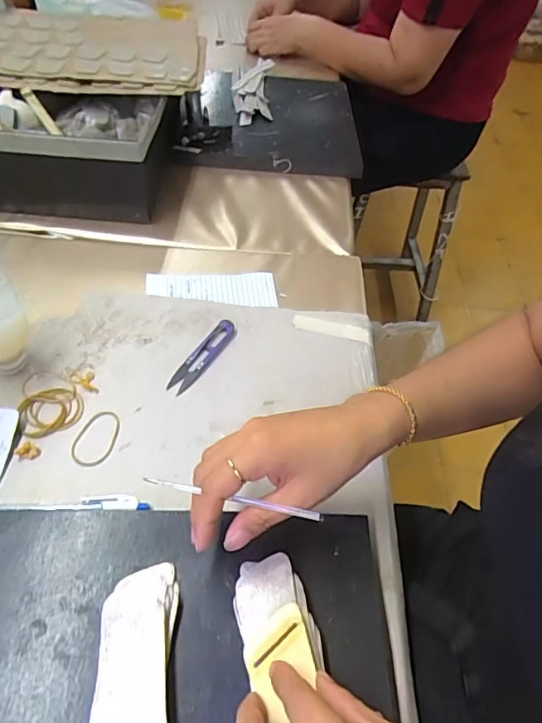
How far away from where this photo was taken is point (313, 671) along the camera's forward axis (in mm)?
303

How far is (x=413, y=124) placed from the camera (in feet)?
3.24

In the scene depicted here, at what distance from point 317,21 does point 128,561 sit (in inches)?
41.99

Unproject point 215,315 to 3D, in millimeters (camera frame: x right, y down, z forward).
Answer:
(-61, -52, 543)

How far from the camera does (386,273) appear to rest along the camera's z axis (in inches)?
62.67

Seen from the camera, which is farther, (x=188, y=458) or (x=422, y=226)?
(x=422, y=226)

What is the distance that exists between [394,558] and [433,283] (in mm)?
1162

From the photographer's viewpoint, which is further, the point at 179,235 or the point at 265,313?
the point at 179,235

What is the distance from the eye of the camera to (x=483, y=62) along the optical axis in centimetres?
97.0

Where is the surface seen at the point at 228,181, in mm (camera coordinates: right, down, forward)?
(-64, -271, 724)

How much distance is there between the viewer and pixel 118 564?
1.187 ft

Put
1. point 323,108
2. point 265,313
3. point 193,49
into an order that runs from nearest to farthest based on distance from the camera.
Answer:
point 265,313 → point 193,49 → point 323,108

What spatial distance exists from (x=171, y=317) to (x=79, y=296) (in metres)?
0.11

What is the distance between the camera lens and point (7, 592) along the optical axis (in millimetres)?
345

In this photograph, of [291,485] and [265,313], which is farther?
[265,313]

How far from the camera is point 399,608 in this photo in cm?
37.9

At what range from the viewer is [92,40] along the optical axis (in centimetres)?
69.3

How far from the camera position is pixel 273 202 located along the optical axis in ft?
2.27

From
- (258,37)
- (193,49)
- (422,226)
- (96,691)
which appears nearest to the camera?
(96,691)

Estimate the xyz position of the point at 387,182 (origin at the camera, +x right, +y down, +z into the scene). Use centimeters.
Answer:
(26.4, -40.6, 110.5)

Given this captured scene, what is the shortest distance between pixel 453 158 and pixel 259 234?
714mm

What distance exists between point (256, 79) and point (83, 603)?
2.803ft

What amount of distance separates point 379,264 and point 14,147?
1.20m
